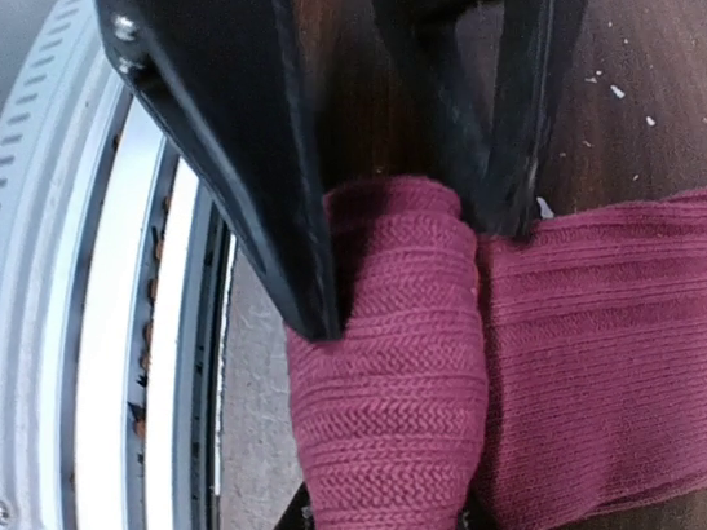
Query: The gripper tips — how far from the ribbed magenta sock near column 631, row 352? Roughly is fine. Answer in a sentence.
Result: Right now, the ribbed magenta sock near column 631, row 352 is 0.07 metres from the gripper tips.
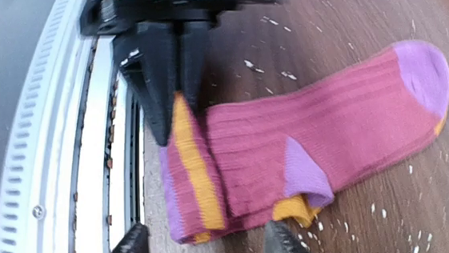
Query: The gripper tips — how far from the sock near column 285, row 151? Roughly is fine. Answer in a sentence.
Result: Right now, the sock near column 285, row 151 is 0.09 metres from the gripper tips.
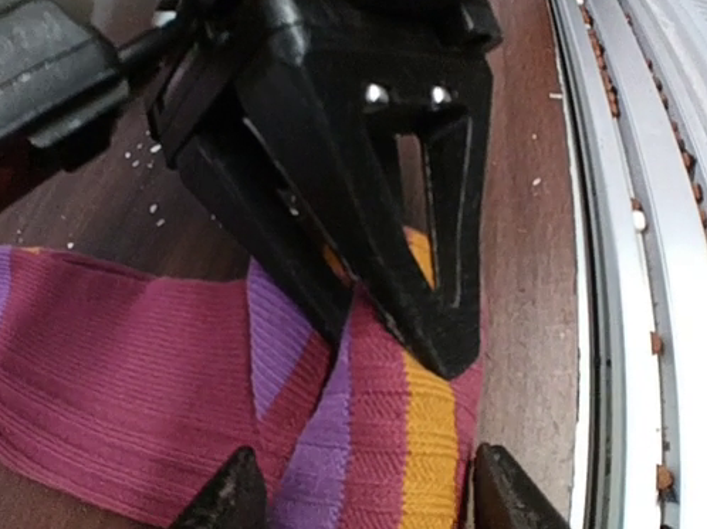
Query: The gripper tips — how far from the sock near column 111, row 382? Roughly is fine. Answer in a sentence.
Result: Right now, the sock near column 111, row 382 is 0.09 metres from the gripper tips.
